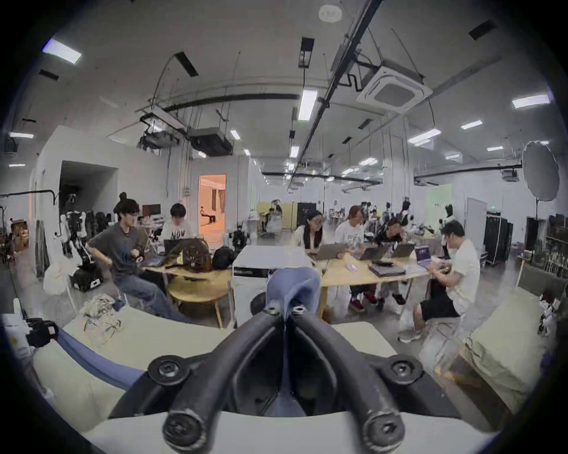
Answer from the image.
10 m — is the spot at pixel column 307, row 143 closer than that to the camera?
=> Yes.
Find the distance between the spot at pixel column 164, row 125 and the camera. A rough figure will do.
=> ~3.7 m.
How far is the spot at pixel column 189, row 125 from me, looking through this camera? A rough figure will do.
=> ~4.4 m.
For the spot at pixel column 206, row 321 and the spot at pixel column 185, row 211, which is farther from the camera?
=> The spot at pixel column 185, row 211.
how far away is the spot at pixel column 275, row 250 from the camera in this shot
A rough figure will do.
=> ~1.6 m.
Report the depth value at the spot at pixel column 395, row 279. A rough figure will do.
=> ~1.1 m.
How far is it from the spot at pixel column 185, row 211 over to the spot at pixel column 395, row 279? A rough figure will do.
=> ~2.4 m.
